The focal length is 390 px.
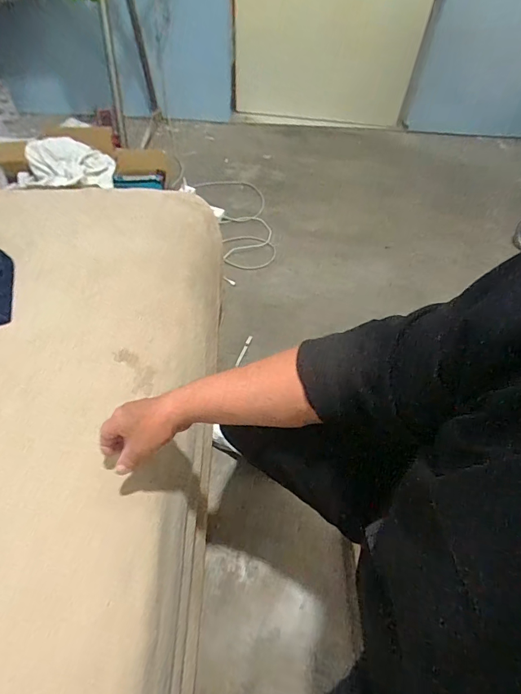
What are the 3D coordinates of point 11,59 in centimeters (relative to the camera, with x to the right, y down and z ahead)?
(-89.7, -103.8, 141.5)

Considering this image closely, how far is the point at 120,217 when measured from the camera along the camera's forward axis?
2.926ft

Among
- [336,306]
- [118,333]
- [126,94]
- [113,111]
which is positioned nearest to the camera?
[118,333]

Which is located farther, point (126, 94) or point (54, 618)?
point (126, 94)

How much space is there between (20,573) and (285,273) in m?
1.044

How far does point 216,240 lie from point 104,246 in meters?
0.256

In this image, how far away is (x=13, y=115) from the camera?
5.354 feet

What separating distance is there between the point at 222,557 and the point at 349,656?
0.975ft

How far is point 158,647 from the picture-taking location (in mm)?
501

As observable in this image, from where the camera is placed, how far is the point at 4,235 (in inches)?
33.30

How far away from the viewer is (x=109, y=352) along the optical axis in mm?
691

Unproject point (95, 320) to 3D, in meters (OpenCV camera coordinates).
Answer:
(-0.304, -0.048, 0.722)

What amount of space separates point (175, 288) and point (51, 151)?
0.777 metres

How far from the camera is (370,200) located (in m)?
1.553

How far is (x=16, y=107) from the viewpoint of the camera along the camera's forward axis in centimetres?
161.5

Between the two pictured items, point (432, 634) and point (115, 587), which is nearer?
point (432, 634)

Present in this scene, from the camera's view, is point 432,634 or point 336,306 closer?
point 432,634

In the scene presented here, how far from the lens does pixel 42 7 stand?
1.218 meters

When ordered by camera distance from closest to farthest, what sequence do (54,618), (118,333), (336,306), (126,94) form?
(54,618) < (118,333) < (336,306) < (126,94)

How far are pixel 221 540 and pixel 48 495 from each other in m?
0.403

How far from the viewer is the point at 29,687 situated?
443 mm

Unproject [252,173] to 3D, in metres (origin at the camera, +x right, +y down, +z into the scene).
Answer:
(-0.032, -0.686, 1.554)

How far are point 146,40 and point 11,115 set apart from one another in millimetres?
651
